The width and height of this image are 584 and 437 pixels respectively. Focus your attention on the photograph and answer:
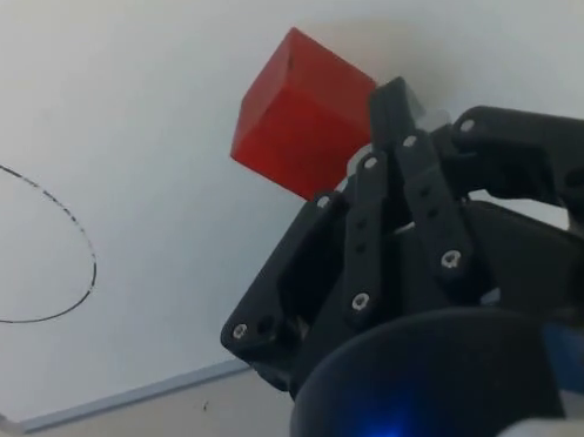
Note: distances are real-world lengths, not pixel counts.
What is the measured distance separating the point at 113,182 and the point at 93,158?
0.063 ft

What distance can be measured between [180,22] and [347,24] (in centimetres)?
7.8

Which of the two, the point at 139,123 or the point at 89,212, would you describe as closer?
the point at 139,123

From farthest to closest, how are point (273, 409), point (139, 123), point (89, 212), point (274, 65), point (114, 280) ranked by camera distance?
point (273, 409)
point (114, 280)
point (89, 212)
point (139, 123)
point (274, 65)

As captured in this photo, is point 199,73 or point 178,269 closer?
point 199,73

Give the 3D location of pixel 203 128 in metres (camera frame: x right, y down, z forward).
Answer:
(-0.046, -0.048, 0.379)

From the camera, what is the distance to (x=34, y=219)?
17.23 inches

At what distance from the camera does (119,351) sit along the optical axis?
0.53m

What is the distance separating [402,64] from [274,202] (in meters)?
0.11

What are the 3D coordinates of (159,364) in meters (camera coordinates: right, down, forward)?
(-0.098, 0.108, 0.534)

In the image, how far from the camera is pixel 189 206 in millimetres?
418

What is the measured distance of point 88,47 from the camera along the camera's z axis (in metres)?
0.35

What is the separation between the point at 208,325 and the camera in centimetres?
49.6

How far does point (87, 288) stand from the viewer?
0.48 m

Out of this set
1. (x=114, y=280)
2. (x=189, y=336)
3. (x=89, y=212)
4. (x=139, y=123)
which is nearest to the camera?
(x=139, y=123)

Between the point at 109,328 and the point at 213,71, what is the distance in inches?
9.12

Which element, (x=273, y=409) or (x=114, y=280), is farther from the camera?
(x=273, y=409)

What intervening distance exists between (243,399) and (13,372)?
17.7cm

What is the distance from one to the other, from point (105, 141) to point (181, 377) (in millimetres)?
220

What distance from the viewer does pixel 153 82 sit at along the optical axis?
1.188 ft

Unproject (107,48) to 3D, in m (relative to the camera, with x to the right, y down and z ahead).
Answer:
(-0.089, -0.082, 0.351)

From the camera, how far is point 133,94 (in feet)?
1.21

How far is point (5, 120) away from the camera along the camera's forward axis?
1.274 ft
